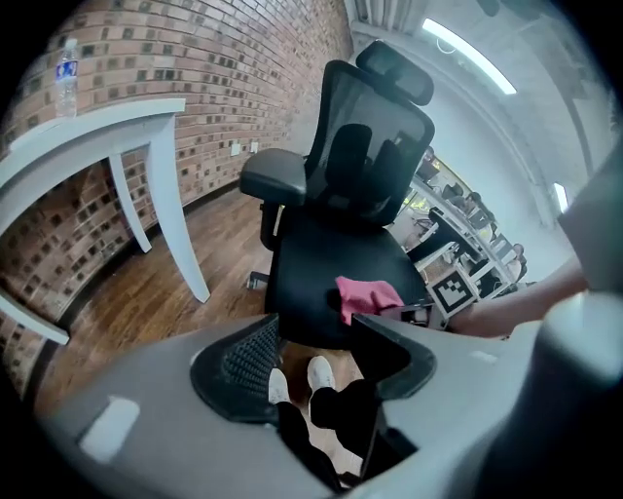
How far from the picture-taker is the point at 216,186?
3.379 ft

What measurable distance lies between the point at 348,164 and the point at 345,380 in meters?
0.955

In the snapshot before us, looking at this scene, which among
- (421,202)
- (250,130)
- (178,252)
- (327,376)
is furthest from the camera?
(421,202)

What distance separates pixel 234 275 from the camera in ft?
2.440

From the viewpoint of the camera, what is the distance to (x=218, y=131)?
0.734m

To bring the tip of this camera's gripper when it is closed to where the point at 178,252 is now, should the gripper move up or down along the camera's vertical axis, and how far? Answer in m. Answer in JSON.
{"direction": "up", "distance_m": 0.033}

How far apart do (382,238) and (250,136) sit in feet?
4.349

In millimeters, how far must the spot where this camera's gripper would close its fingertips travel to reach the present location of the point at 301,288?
168

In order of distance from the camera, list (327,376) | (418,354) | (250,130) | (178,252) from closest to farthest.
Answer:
1. (418,354)
2. (178,252)
3. (327,376)
4. (250,130)

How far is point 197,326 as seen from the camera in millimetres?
511

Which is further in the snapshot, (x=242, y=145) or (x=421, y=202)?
(x=421, y=202)

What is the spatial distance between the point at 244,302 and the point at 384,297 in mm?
646

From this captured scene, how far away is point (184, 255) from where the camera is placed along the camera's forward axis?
1.230 feet

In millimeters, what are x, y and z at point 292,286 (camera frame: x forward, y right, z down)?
(269, -38, 75)

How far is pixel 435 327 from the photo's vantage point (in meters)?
0.184

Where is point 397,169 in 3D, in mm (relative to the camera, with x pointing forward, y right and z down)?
(502, 339, -308)

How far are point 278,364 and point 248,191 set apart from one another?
2.326 feet

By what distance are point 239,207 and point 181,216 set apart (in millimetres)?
899

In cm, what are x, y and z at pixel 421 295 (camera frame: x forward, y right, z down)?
(37.6, 33.2, 15.1)

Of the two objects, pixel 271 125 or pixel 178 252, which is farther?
pixel 271 125

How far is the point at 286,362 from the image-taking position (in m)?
0.559

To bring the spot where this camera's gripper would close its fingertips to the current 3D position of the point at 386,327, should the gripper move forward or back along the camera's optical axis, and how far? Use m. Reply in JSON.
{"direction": "back", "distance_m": 0.044}

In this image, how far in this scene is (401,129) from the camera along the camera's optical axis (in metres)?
0.430

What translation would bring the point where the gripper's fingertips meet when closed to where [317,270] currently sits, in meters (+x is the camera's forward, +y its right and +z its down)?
(0.212, 0.003, 0.000)

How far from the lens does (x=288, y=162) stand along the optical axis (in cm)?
20.8

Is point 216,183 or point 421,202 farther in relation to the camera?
point 421,202

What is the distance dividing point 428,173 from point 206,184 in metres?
2.133
